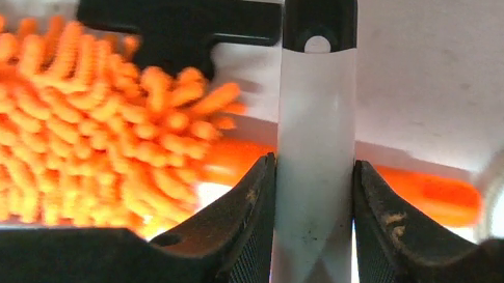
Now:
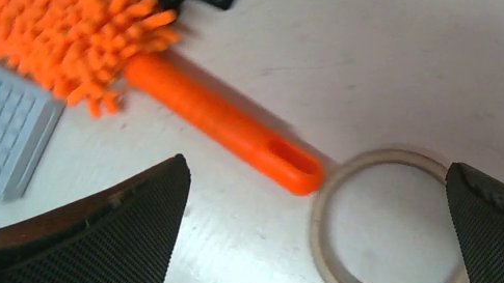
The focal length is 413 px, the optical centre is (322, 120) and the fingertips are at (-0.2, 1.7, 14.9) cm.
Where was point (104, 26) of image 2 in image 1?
[162, 138]
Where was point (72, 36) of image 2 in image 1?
[119, 165]
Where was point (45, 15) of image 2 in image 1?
[50, 146]
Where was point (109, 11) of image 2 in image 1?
[155, 114]
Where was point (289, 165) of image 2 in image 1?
[452, 205]
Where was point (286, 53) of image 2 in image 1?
[377, 72]
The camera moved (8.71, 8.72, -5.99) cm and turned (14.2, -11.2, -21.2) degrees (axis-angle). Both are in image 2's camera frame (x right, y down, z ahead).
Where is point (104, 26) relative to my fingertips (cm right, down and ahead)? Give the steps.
Match in image 1: (162, 138)
Lens distortion: small
Without the rotation = (162, 138) rotated by (-14.2, 11.2, 21.2) degrees = (231, 194)
Parallax in y = 194 − 26 = 168 px
Pixels from centre = 194 − 120 = 74 px
Depth = (focal length × move down − pixels from centre × move ahead) ÷ parallax = (413 × 8.72 − 74 × (-5.99)) ÷ 168 = (3601.36 − (-443.26)) ÷ 168 = 4044.62 ÷ 168 = 24.1 cm
Right of the camera = (x − centre x) × depth ÷ focal length = (104 − 322) × 24.1 ÷ 413 = -12.7 cm
Down from the camera = (y − centre y) × depth ÷ focal length = (26 − 120) × 24.1 ÷ 413 = -5.5 cm
Offset = (right, down, depth) − fingertips = (-12.7, -5.5, 24.1) − (-0.2, 1.7, 14.9) = (-12.5, -7.2, 9.2) cm
Between the fingers? no
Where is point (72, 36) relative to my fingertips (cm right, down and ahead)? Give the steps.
Match in image 1: (119, 165)
Lens distortion: small
Without the rotation = (119, 165) rotated by (-14.2, 11.2, 21.2) degrees = (184, 203)
Parallax in y = 203 − 36 = 167 px
Pixels from centre = 203 − 120 = 83 px
Depth = (focal length × move down − pixels from centre × move ahead) ÷ parallax = (413 × 8.72 − 83 × (-5.99)) ÷ 167 = (3601.36 − (-497.17)) ÷ 167 = 4098.53 ÷ 167 = 24.5 cm
Right of the camera ≈ -15.0 cm
Down from the camera ≈ -5.1 cm
Offset = (right, down, depth) − fingertips = (-15.0, -5.1, 24.5) − (-0.2, 1.7, 14.9) = (-14.8, -6.8, 9.6) cm
Between the fingers? no
